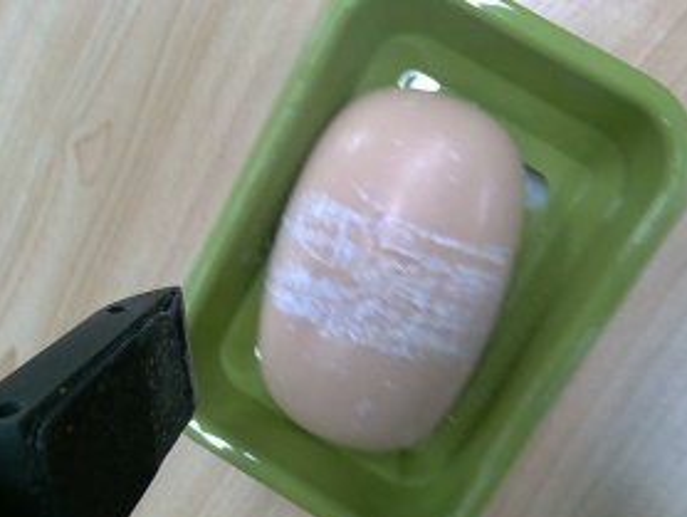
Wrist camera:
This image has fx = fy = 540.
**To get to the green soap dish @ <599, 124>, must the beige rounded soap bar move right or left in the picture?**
right

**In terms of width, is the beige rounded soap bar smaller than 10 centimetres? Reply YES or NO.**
YES

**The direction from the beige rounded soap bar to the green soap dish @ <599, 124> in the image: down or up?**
up

